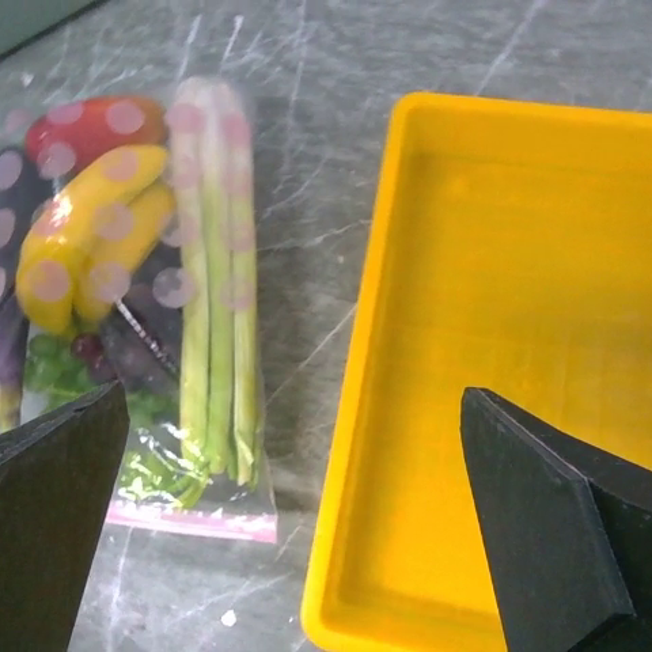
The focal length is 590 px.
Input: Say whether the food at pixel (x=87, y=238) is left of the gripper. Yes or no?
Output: Yes.
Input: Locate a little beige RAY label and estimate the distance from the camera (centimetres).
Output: No little beige RAY label in this image.
